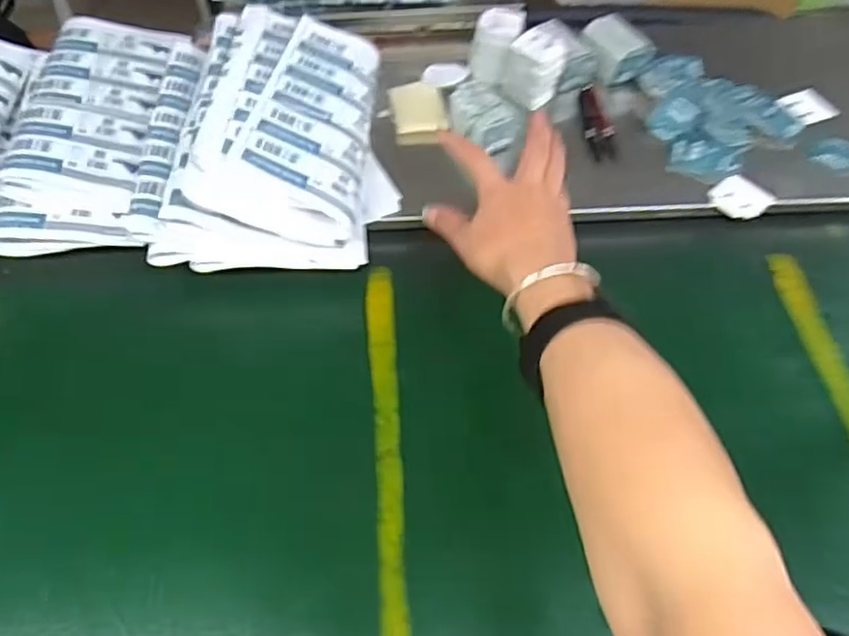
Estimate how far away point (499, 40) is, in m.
0.635
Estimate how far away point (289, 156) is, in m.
0.537
